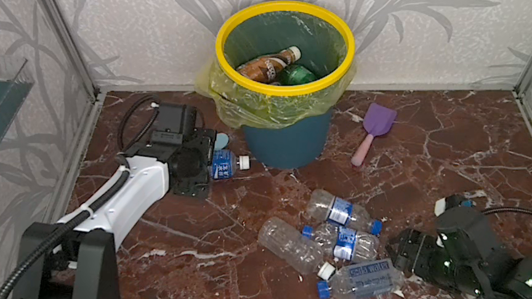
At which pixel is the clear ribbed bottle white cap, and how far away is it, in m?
(305, 253), 0.877 m
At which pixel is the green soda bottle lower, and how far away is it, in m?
(289, 75), 1.024 m
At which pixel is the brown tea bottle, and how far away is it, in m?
(260, 70), 0.978 m
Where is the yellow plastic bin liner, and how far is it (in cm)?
(247, 111), 88.1 cm
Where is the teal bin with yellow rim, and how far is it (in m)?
(303, 147), 1.113 m
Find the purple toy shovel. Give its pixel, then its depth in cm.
(379, 120), 116.7 cm
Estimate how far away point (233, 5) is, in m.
1.089
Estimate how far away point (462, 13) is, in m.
1.112
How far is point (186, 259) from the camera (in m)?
0.928
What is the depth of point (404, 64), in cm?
123.7
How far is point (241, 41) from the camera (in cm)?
98.2
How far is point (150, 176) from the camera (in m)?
0.616
